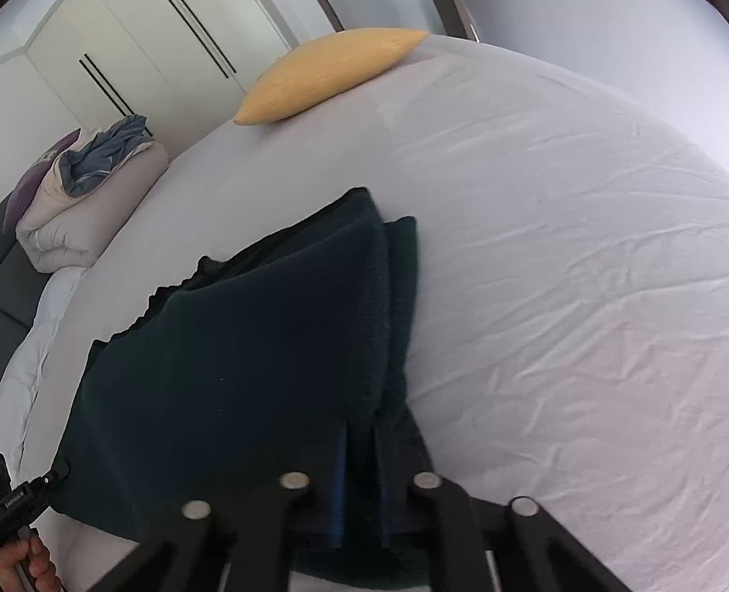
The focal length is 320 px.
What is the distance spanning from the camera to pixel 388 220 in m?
0.247

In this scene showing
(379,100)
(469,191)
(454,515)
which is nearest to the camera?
(454,515)

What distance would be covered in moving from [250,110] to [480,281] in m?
0.578

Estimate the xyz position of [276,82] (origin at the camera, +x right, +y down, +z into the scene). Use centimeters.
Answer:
(-17.1, -43.8, 53.4)

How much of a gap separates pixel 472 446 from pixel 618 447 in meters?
0.067

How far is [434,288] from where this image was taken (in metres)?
0.184

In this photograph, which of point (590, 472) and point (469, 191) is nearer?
point (590, 472)

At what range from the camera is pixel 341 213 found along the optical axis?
0.266m

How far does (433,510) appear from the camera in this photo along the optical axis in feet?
0.208

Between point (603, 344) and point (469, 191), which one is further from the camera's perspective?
point (469, 191)

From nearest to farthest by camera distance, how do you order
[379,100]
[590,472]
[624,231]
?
[590,472]
[624,231]
[379,100]

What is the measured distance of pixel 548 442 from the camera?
11.0 cm

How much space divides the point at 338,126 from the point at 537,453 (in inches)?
18.95

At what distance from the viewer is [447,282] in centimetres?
18.3

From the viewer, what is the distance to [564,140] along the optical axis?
8.54 inches

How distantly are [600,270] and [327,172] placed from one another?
30.2cm

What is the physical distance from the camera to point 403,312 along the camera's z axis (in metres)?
0.174

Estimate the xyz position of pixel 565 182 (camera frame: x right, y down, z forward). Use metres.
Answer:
(0.141, -0.085, 0.188)

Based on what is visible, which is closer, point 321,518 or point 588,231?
point 321,518

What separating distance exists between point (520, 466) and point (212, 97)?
257.8cm

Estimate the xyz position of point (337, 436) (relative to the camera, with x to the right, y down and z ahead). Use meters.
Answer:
(-0.009, 0.044, 0.095)

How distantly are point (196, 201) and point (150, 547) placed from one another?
0.686 meters

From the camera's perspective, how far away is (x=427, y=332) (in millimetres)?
169
